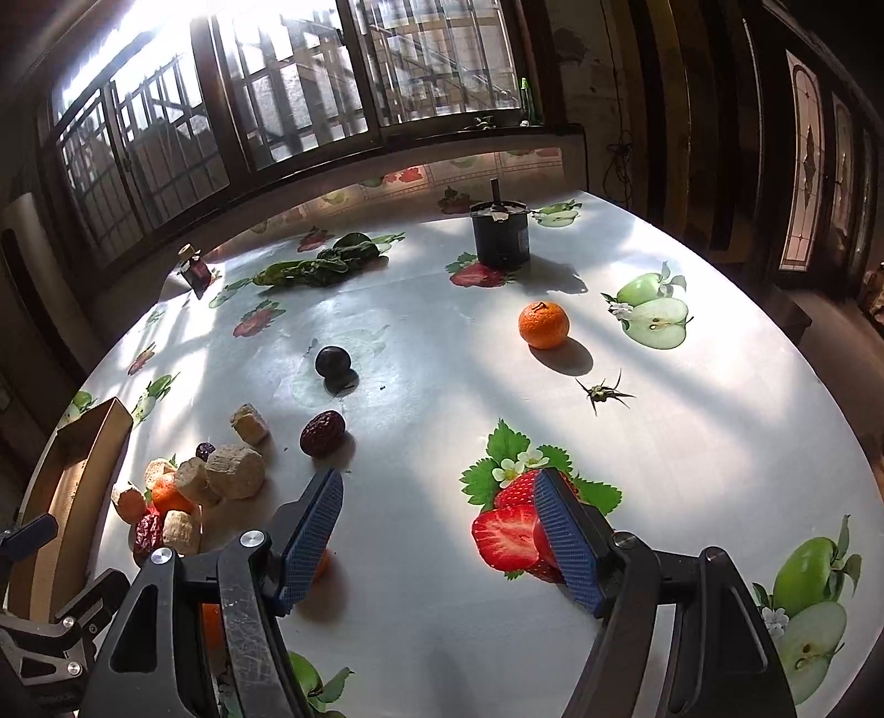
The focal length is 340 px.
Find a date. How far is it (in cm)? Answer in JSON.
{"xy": [322, 432], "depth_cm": 18.8}
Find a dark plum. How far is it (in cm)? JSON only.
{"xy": [333, 361], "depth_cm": 23.7}
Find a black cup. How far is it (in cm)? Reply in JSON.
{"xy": [500, 235], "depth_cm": 30.3}
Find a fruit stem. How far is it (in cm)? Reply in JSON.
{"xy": [603, 392], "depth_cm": 18.5}
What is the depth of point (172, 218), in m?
1.132
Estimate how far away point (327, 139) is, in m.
1.039
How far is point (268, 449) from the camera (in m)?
0.207
